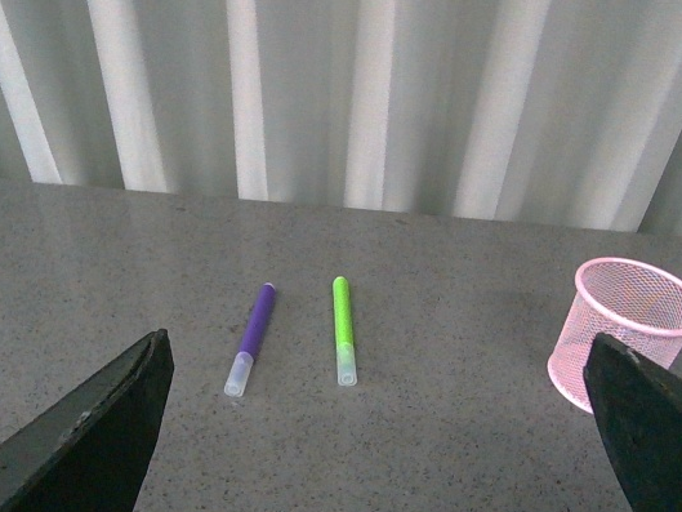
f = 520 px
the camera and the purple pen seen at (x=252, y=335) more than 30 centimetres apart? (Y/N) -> Y
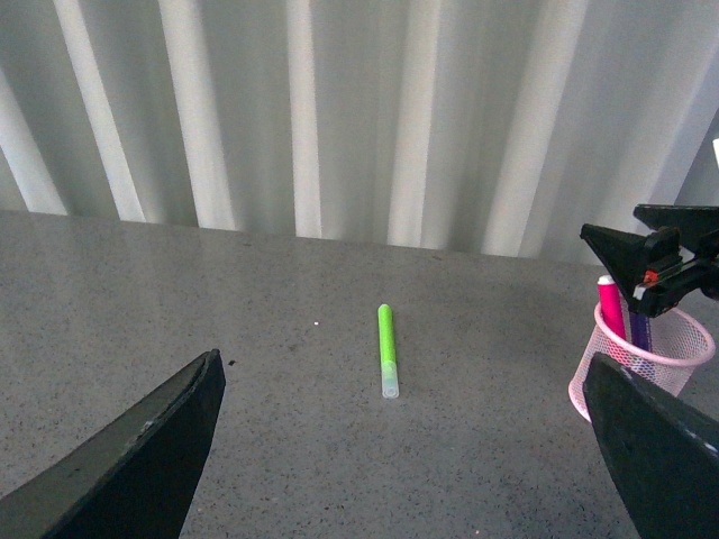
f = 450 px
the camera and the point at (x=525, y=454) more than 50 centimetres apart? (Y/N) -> N
